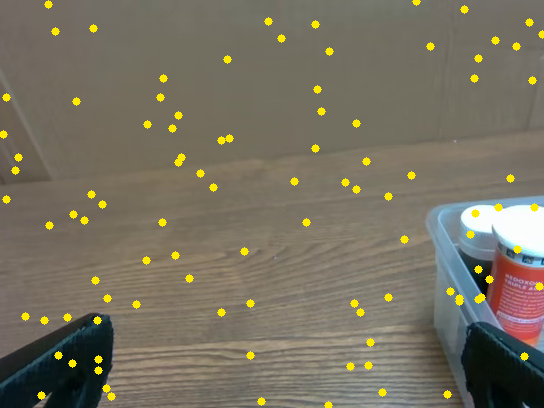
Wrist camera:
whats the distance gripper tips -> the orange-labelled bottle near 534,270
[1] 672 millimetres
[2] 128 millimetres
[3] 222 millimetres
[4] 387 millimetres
[2]
